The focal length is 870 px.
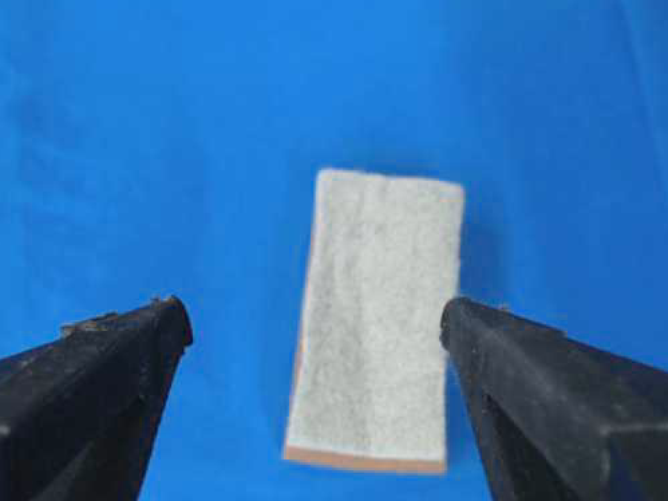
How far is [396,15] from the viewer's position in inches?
15.26

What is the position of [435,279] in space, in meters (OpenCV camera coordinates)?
(0.038, 0.011, 0.325)

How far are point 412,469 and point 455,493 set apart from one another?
0.082 ft

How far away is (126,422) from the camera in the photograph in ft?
0.44

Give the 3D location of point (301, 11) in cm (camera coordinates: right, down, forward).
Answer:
(-1.4, -10.5, 38.7)

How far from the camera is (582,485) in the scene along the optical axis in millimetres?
90

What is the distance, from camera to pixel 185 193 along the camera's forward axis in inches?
14.06

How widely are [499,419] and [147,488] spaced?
21.4 cm

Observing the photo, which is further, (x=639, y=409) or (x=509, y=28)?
(x=509, y=28)

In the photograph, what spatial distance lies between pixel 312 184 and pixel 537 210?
93 millimetres

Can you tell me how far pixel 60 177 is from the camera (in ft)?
1.17

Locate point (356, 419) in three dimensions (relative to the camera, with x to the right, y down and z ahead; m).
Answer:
(0.008, 0.060, 0.306)

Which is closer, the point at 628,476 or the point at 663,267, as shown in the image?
the point at 628,476

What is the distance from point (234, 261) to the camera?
34.7cm

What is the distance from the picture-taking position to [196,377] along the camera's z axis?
1.084 ft

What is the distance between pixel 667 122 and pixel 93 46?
0.813 ft

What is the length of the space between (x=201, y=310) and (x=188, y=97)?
9.5 centimetres

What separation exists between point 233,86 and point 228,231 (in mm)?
66

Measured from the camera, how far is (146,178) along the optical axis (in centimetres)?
35.9

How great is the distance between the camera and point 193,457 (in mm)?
320
